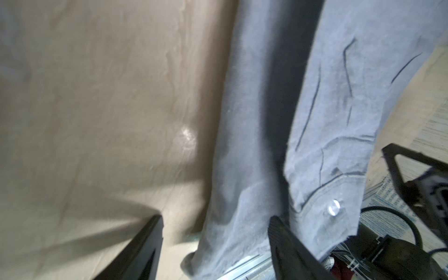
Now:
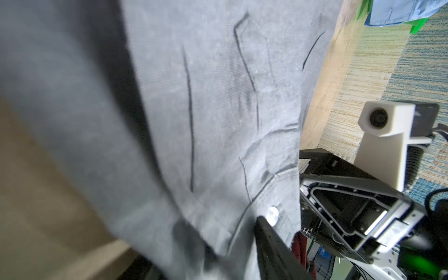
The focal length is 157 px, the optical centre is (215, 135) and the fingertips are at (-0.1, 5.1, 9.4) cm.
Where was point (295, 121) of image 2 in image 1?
[371, 134]
